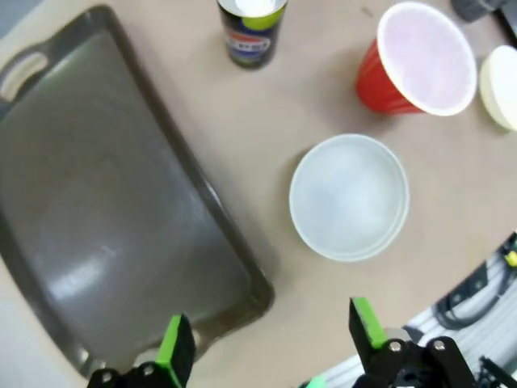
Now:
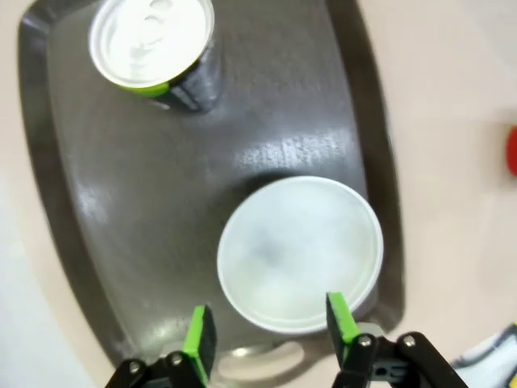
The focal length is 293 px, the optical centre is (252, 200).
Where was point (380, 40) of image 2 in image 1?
[161, 44]
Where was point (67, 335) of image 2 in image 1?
[36, 349]
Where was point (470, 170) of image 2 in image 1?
[322, 113]
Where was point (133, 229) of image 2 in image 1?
[40, 258]
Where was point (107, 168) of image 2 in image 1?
[15, 222]
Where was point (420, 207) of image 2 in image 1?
[261, 171]
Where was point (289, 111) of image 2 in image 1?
[101, 139]
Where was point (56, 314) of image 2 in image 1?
[25, 333]
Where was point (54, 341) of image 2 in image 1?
[31, 356]
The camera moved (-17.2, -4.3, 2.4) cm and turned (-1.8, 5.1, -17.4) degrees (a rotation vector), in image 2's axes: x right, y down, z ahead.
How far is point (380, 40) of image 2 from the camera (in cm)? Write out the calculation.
Match in image 1: (161, 44)
Lens distortion: too large to triangulate
Depth ≈ 21.4 cm
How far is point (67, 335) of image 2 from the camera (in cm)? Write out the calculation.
Match in image 1: (36, 349)
Lens distortion: too large to triangulate
Depth ≈ 23.1 cm
